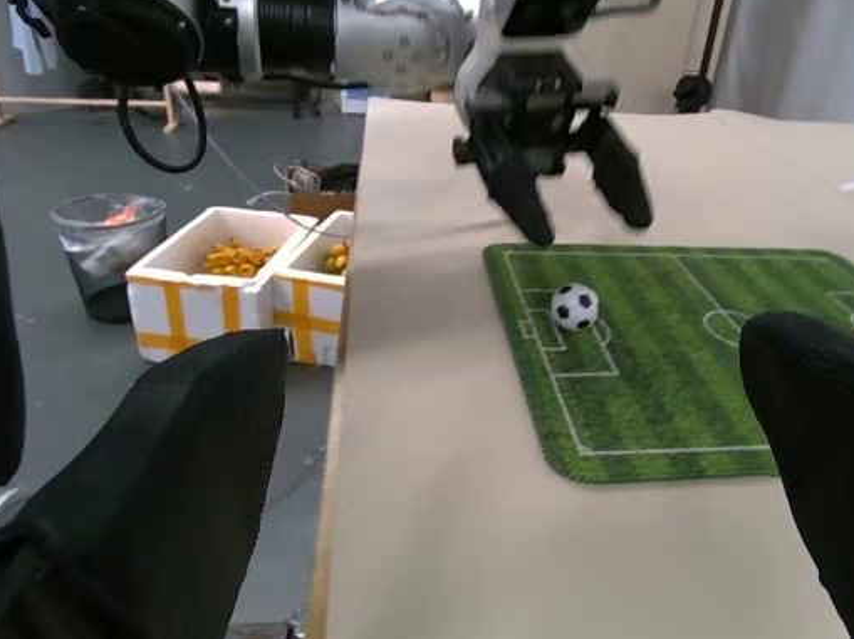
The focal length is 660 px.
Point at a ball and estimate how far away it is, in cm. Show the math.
Pixel: (574, 304)
Edges: (551, 307), (598, 307)
Apparent size = 598 - 551 = 47 px
True size ≈ 2.2 cm
Distance = focal length × true size / apparent size = 660 × 2.2 / 47 = 30.9 cm
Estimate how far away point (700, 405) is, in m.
0.271
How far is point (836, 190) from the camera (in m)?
0.553
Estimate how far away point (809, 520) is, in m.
0.082
